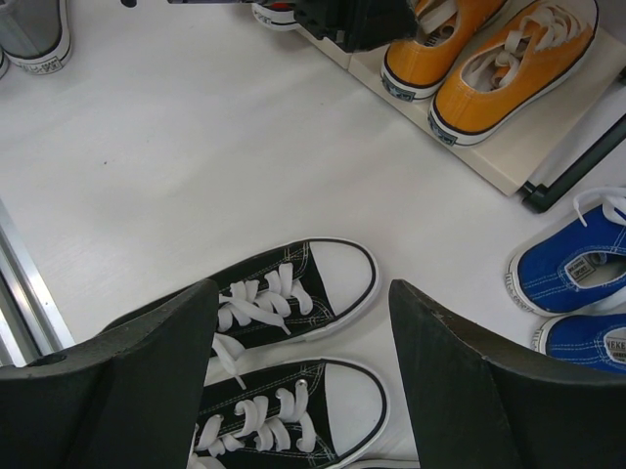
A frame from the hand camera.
To head to the orange shoe @ (540, 49), should the black shoe @ (309, 414) move down or up in the image? -> up
Please indicate whether the robot's gripper is to the left or right of the orange shoe @ (540, 49) in the image. -> left
I need the orange shoe @ (540, 49) at the black shoe @ (309, 414). Do I move it left or right in the picture? -> left
Can you tell me whether moving the gripper 20 centimetres forward would bring its fingertips beyond the orange shoe @ (540, 49)? -> nope
